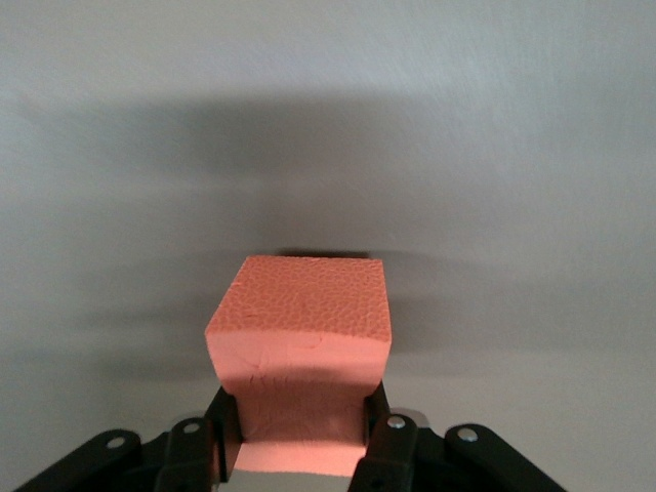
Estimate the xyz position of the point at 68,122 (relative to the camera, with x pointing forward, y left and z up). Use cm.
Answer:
(16.4, 11.0, 5.2)

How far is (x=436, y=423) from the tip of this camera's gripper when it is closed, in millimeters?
85

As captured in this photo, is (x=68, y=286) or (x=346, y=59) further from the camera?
(x=68, y=286)

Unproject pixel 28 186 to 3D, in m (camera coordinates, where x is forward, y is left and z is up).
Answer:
(0.175, 0.135, 0.027)

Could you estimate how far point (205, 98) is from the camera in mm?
158

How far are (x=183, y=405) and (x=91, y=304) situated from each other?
0.071 metres

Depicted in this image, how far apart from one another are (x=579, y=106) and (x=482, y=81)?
3.9 centimetres

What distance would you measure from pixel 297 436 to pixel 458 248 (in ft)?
0.329

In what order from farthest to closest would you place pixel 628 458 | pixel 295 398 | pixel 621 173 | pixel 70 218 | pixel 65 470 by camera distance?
pixel 628 458
pixel 70 218
pixel 621 173
pixel 295 398
pixel 65 470

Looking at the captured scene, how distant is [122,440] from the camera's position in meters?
0.109

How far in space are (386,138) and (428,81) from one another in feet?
0.086

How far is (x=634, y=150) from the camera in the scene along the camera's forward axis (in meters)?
0.155

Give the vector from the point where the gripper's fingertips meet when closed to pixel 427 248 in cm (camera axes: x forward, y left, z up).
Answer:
(1.0, -5.3, 5.9)

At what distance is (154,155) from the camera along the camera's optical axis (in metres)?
0.167

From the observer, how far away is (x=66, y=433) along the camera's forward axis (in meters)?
0.224

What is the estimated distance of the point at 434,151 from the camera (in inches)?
6.28

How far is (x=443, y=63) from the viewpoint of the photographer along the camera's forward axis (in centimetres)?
14.8

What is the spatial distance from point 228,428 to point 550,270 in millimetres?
147

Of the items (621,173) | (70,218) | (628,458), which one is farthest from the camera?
(628,458)

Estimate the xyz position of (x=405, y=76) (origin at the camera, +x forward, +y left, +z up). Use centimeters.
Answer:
(15.1, -2.9, 6.5)

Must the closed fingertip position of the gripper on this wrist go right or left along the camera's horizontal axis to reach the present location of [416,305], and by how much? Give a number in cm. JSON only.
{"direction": "right", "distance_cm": 5.1}

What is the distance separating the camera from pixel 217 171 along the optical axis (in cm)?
16.8

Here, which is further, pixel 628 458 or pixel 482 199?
pixel 628 458

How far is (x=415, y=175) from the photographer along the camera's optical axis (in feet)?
0.536

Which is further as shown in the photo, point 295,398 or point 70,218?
point 70,218

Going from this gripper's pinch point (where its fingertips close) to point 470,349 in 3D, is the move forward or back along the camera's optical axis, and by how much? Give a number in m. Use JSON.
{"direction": "forward", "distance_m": 0.026}

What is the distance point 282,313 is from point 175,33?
0.114 metres
